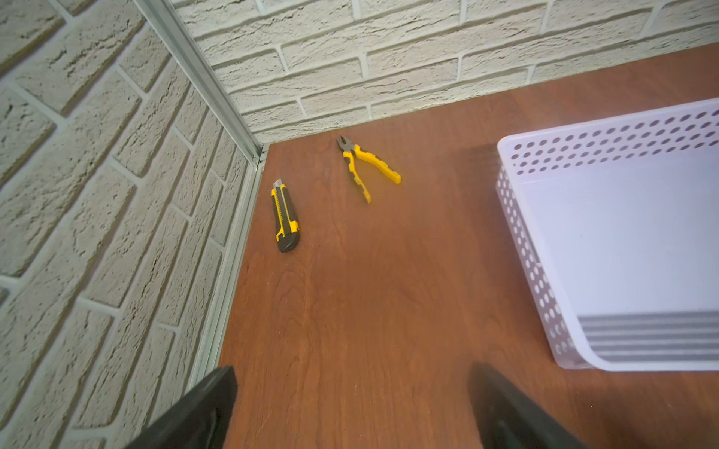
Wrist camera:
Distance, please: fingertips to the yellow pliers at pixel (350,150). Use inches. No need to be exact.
18

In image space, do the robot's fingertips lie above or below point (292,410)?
above

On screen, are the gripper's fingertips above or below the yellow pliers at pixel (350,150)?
below

